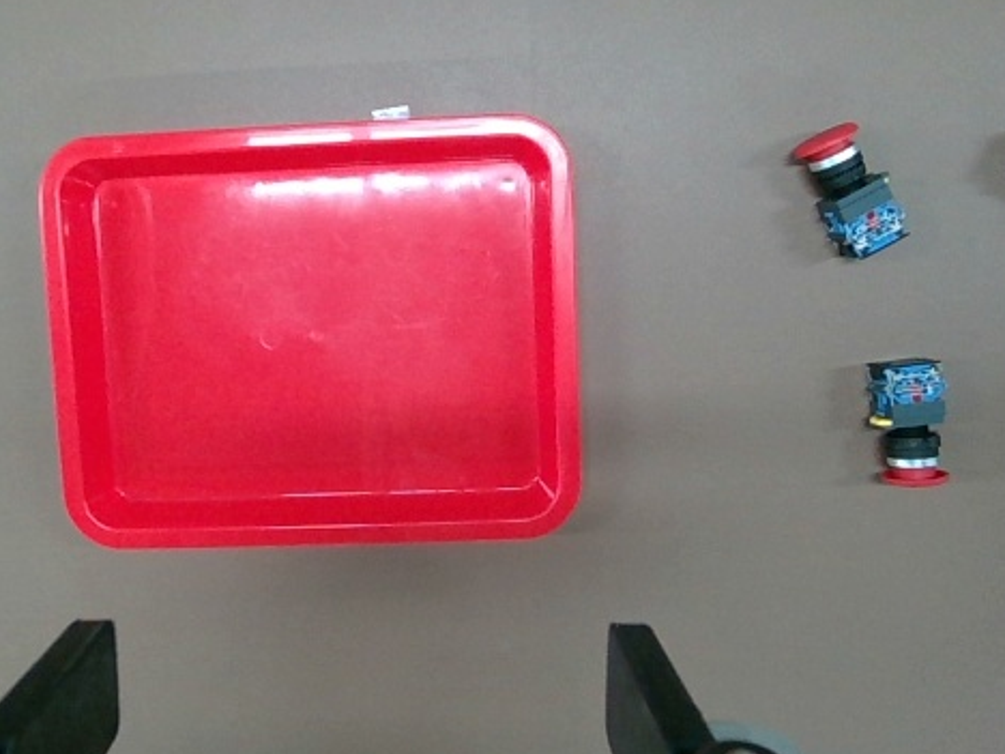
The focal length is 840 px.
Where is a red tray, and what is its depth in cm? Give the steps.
Pixel: (316, 323)
Endpoints: (54, 349), (576, 323)
Size in pixels = √((576 - 54)² + (349 - 323)²) = 523 px
Real size ≈ 32.7 cm
Distance = focal length × real size / size in pixels = 840 × 32.7 / 523 = 52.5 cm
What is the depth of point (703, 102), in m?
0.521
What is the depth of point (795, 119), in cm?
52.0
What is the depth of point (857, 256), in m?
0.508
